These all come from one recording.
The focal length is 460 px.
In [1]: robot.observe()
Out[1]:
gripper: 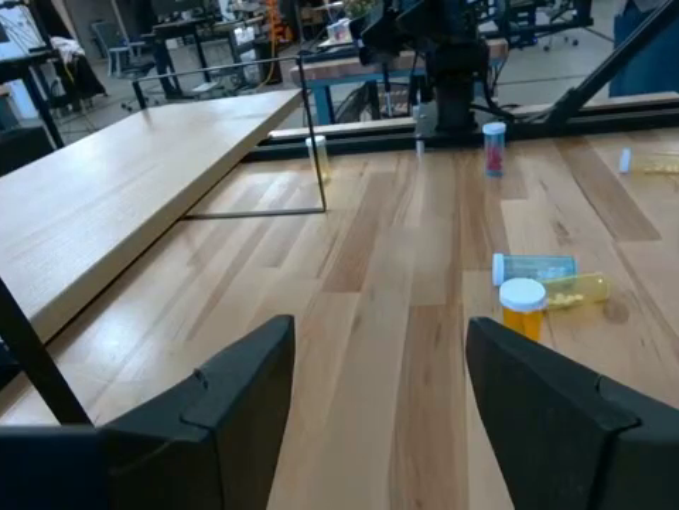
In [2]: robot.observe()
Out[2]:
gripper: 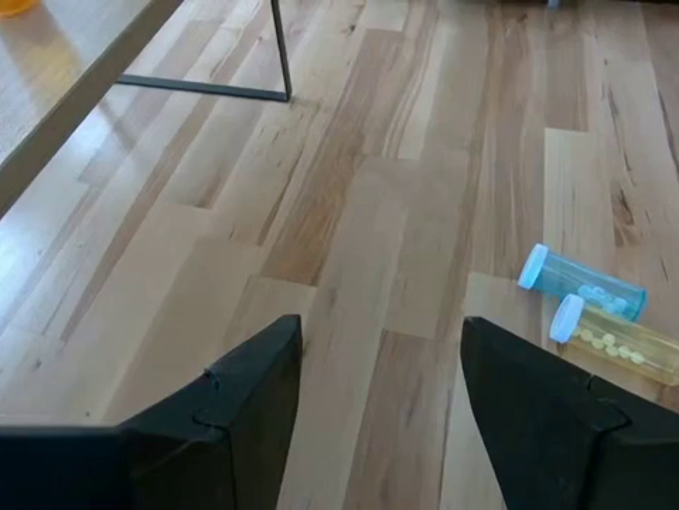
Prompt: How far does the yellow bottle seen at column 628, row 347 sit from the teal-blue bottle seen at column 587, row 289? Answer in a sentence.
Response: A straight line from the teal-blue bottle seen at column 587, row 289 to the yellow bottle seen at column 628, row 347 would be 3.6 centimeters long.

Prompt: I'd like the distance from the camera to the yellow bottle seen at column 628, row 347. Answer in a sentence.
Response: From the lens, the yellow bottle seen at column 628, row 347 is about 23.8 centimeters away.

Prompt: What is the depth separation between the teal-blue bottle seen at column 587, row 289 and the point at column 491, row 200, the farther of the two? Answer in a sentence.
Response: The distance from the camera to the point at column 491, row 200 minus the distance to the teal-blue bottle seen at column 587, row 289 comes out to 6.0 centimeters.

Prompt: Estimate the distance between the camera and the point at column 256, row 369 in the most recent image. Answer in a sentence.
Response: The distance from the camera to the point at column 256, row 369 in the most recent image comes out to 7.6 centimeters.

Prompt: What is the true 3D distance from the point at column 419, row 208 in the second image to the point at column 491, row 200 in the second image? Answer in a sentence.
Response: The straight-line distance between the point at column 419, row 208 in the second image and the point at column 491, row 200 in the second image is 4.9 centimeters.

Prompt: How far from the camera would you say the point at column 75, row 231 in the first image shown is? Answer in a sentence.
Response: The estimated depth of the point at column 75, row 231 in the first image shown from the camera is 24.1 centimeters.

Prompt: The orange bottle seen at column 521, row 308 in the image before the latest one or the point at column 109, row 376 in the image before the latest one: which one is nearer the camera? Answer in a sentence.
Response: Weighing the orange bottle seen at column 521, row 308 in the image before the latest one against the point at column 109, row 376 in the image before the latest one for camera distance, the nearer is the orange bottle seen at column 521, row 308 in the image before the latest one.

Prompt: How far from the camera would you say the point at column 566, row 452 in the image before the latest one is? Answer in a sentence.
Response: The camera is separated from the point at column 566, row 452 in the image before the latest one by 6.8 centimeters.

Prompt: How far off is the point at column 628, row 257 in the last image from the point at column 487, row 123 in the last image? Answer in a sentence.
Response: The vector from the point at column 487, row 123 in the last image to the point at column 628, row 257 in the last image has a length of 14.2 centimeters.

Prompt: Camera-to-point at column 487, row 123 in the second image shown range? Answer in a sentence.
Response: The point at column 487, row 123 in the second image shown sits 35.1 centimeters from the camera.

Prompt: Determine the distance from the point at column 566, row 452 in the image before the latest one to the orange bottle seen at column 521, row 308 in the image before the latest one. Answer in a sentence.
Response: Going straight from the point at column 566, row 452 in the image before the latest one to the orange bottle seen at column 521, row 308 in the image before the latest one covers 20.8 centimeters.

